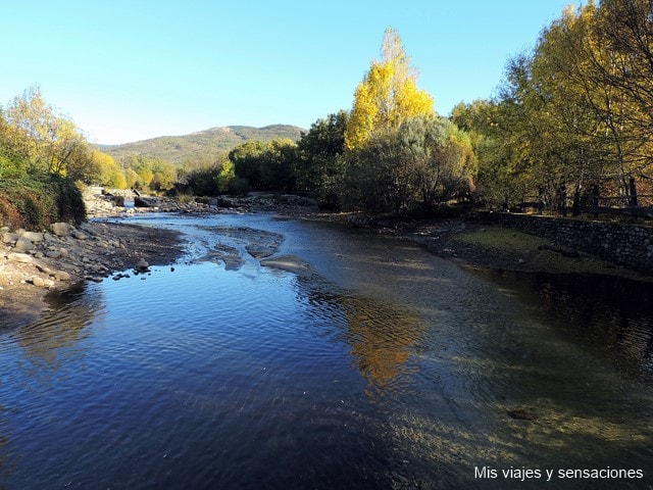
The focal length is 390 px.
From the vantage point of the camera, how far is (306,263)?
79.3 feet

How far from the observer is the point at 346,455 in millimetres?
6773

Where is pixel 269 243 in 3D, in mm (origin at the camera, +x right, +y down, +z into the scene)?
(-4686, -127, 32656)

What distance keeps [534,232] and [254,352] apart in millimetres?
25291

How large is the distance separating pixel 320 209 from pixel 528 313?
56.4 meters

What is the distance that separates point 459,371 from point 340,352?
324cm

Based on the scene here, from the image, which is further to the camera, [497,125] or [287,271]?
[497,125]

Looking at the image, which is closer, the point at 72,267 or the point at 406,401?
the point at 406,401

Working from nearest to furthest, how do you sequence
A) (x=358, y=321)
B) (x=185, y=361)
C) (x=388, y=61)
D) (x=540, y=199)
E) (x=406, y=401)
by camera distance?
(x=406, y=401) → (x=185, y=361) → (x=358, y=321) → (x=540, y=199) → (x=388, y=61)

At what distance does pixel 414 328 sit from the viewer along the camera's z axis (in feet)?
43.9

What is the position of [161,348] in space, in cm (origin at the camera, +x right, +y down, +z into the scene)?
(-467, 294, 1119)

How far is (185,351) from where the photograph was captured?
36.1ft

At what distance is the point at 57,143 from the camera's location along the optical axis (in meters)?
54.7

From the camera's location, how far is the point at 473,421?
7.88 meters

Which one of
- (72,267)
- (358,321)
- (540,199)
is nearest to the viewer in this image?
(358,321)

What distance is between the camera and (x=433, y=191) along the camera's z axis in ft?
138

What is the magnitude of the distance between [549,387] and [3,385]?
12.5m

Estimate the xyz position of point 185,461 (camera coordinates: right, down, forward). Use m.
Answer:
(-2.35, 3.60, 6.55)

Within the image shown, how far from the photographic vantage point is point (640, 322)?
14.0 m

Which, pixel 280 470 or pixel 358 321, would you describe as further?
pixel 358 321

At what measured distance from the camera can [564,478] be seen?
6.33m

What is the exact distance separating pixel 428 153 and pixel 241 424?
124 feet

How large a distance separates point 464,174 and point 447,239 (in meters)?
12.1
